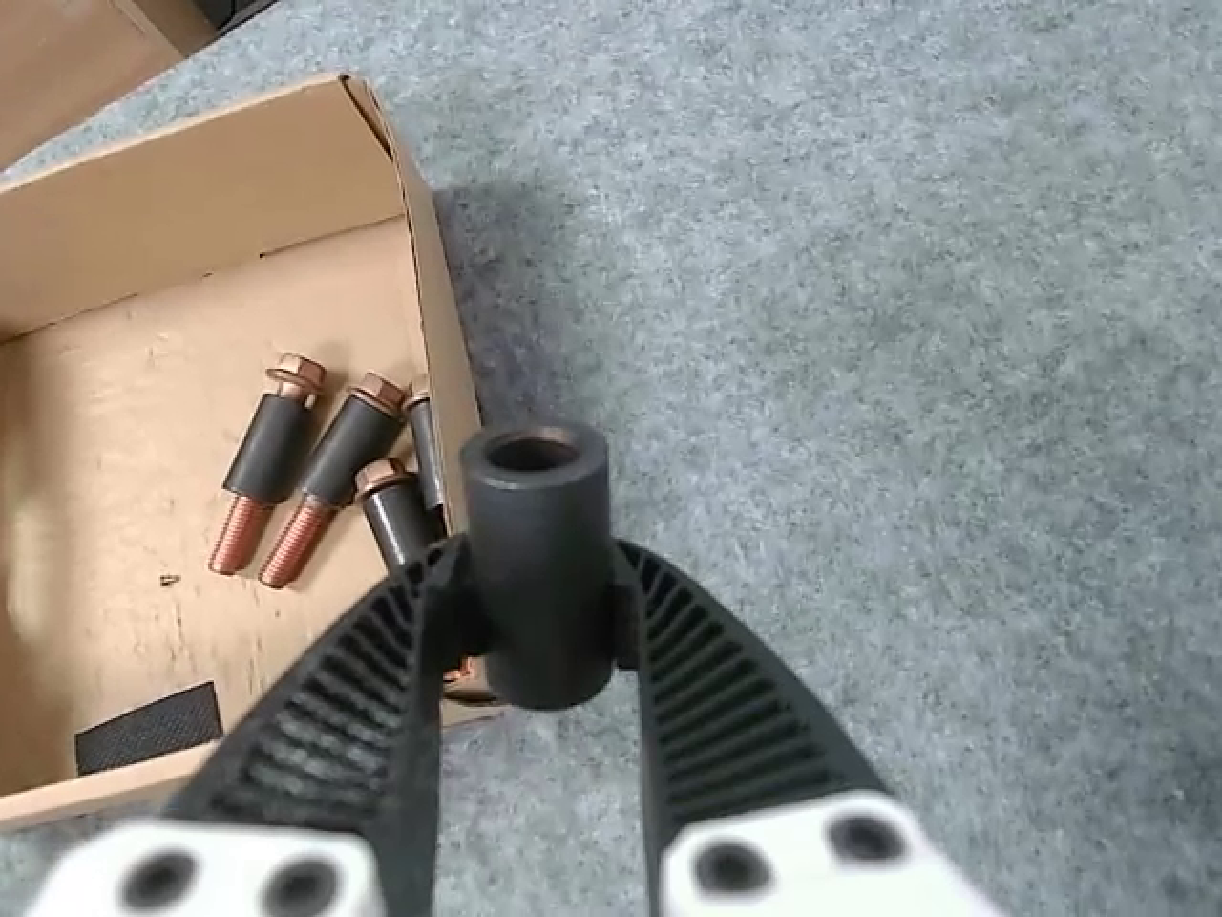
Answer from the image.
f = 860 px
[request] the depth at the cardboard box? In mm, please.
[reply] 289
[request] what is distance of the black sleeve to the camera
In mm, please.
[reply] 116
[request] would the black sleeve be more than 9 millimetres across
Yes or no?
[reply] yes
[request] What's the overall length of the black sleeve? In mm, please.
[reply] 42
